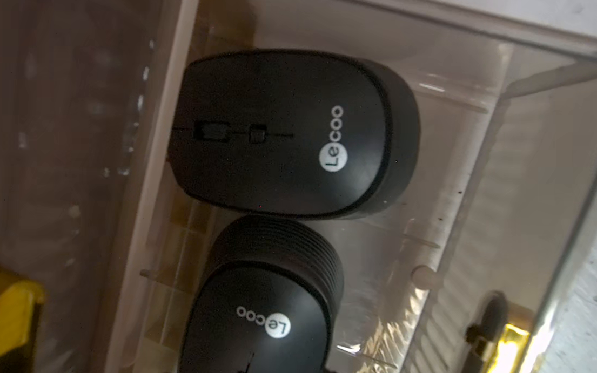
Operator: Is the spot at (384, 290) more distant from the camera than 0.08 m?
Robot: Yes
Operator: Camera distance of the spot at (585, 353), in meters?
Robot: Around 0.17 m
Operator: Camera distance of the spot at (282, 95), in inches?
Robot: Around 5 in
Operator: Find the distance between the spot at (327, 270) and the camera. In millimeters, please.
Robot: Around 152 mm
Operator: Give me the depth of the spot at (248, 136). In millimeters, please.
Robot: Around 137 mm
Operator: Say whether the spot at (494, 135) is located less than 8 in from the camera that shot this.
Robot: Yes
